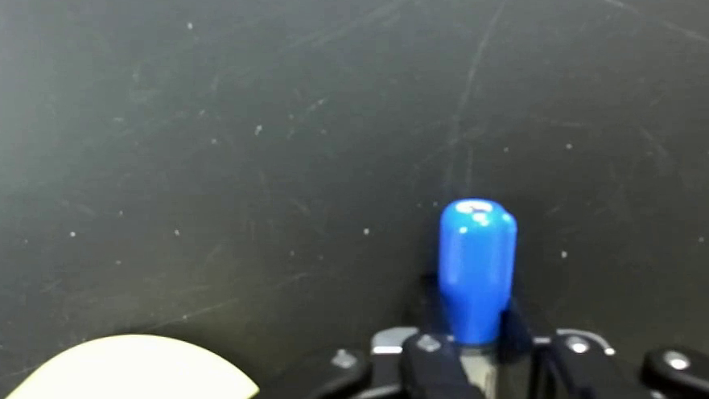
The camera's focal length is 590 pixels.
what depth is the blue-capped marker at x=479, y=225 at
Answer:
5.8 in
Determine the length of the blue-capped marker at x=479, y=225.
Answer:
1.5 in
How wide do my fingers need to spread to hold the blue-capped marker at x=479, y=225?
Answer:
0.7 in
